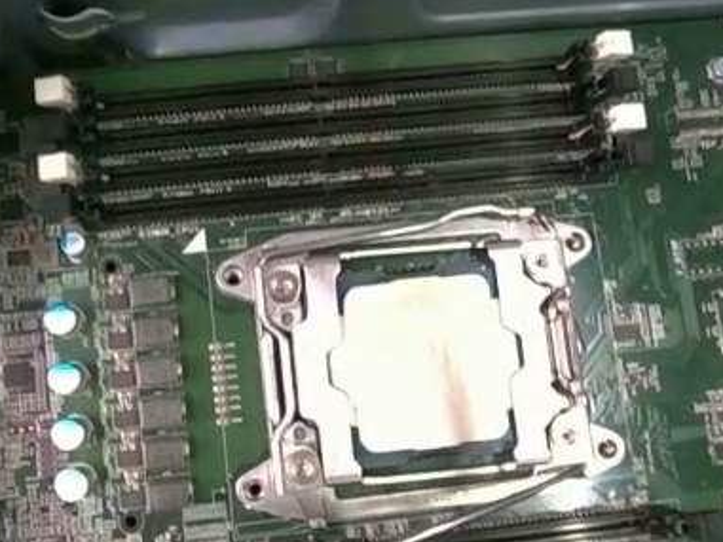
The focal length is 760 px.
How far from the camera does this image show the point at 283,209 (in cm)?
20.4

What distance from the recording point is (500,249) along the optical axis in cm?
20.7

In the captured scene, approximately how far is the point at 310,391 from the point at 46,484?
0.07 metres

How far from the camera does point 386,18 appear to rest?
0.21 m

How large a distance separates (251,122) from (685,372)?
0.450ft

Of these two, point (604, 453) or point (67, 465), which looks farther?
point (604, 453)

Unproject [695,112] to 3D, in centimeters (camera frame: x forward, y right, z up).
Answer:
(22.8, 9.6, 4.6)

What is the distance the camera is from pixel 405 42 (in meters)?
0.22

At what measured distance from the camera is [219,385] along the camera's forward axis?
7.67 inches

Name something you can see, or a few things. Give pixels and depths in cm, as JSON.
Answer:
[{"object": "metal-framed socket", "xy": [283, 366], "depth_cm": 19.4}, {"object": "cpu", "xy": [429, 366], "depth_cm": 19.7}]

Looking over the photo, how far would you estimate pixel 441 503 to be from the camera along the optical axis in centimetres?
19.7

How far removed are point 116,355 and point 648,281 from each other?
0.481ft

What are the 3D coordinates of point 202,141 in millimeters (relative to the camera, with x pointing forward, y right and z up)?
(201, -43, 35)

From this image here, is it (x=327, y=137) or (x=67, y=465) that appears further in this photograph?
(x=327, y=137)

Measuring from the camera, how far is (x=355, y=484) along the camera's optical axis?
19.4 cm

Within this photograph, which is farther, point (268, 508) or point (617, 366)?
point (617, 366)

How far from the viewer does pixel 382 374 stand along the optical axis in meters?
0.20
